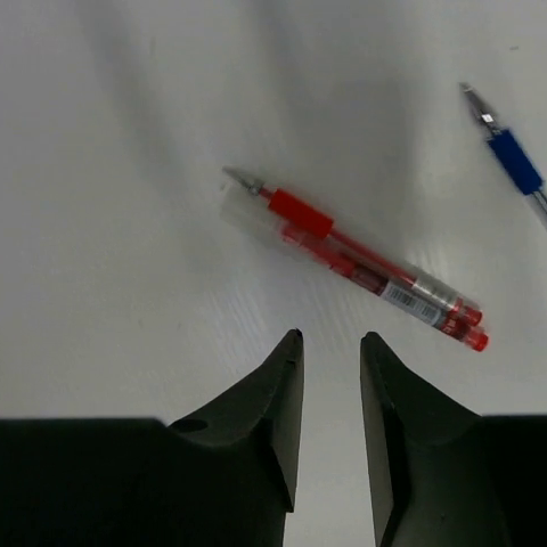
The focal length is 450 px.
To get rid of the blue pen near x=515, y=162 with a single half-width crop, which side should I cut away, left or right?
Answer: right
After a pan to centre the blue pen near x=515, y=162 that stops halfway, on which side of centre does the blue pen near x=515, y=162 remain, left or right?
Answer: right
